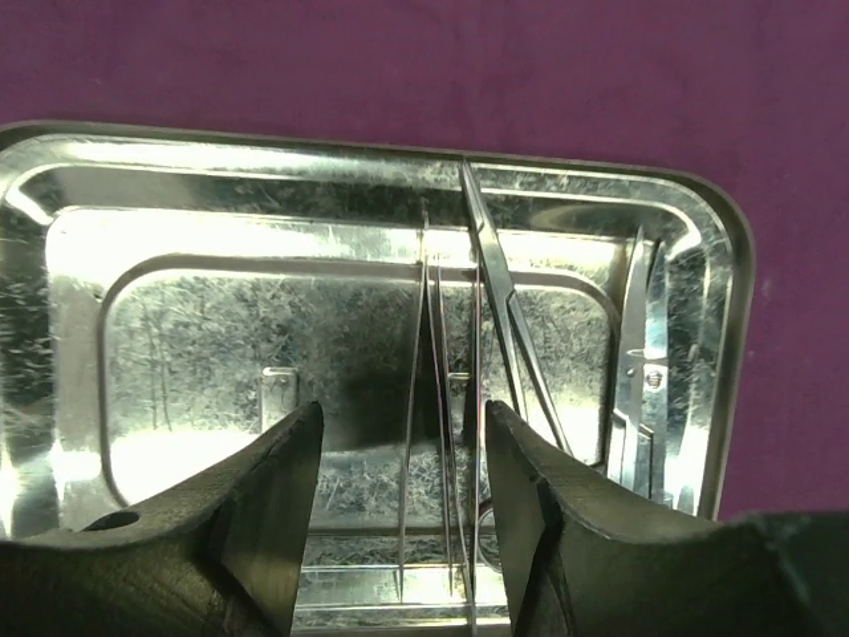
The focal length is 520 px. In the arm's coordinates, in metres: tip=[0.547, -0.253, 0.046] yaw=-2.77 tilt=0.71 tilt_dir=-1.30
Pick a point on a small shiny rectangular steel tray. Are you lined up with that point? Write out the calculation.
Small shiny rectangular steel tray: pixel (202, 284)
Going straight down, the gripper lands at: (401, 386)
Offset right in the picture: about -0.063 m
Offset up in the picture: about 0.034 m
Picture right, in the arm's axes = (cos(yaw), sin(yaw)) = (cos(-2.77), sin(-2.77)) = (-0.932, -0.363)
Picture up, in the arm's axes = (-sin(yaw), cos(yaw)) = (0.363, -0.932)
Move = offset right * picture right + offset up * picture up = -0.063 * (-0.932, -0.363) + 0.034 * (0.363, -0.932) = (0.071, -0.009) m
New position = tip + move = (0.547, -0.253) + (0.071, -0.009) = (0.618, -0.262) m
Distance to move = sqrt(0.071^2 + (-0.009)^2) = 0.072 m
Lined up (within 0.02 m)? 0.072 >= 0.02, so no
